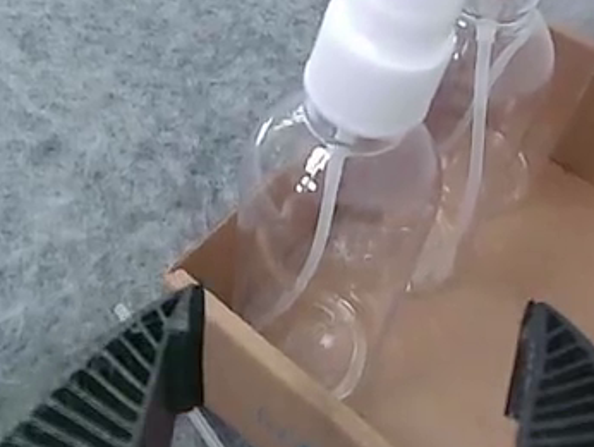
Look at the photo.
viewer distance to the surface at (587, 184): 33.4 cm.
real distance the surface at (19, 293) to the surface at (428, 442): 14.5 cm.
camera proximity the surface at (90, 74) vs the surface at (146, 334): The surface at (146, 334).
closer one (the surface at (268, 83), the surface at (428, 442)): The surface at (428, 442).
